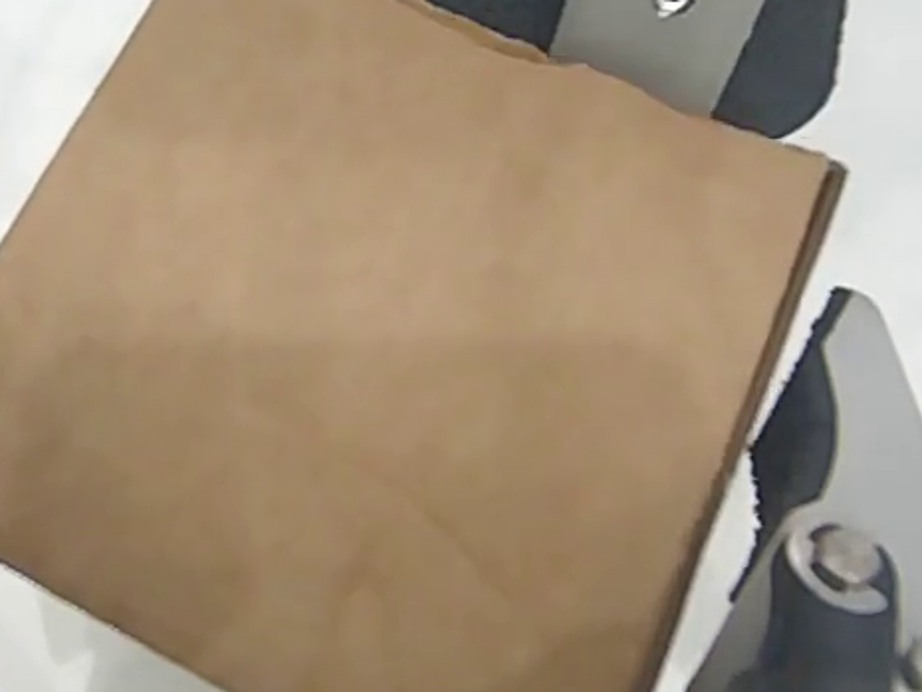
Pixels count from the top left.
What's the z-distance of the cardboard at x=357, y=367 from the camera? 9.4 cm
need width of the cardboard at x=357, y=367 7.8 cm
